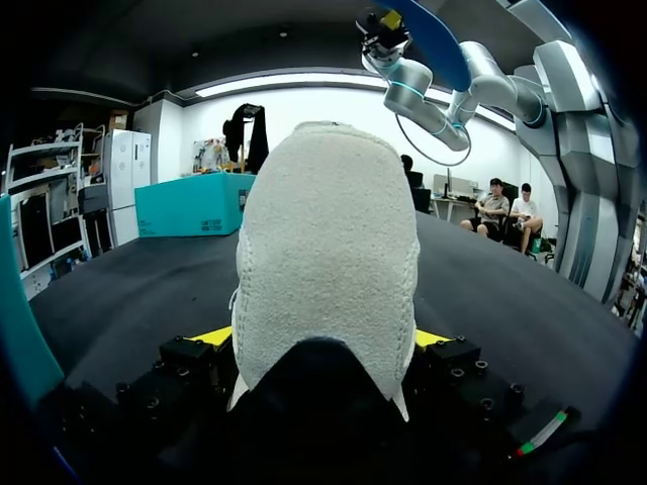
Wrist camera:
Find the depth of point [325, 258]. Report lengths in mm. 56 mm.
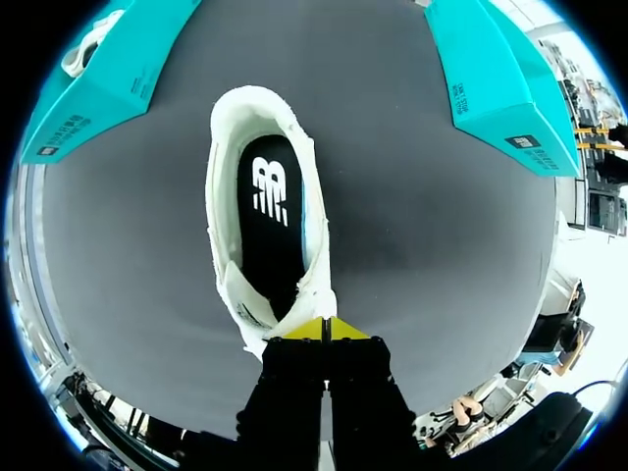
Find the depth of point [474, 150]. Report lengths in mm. 236 mm.
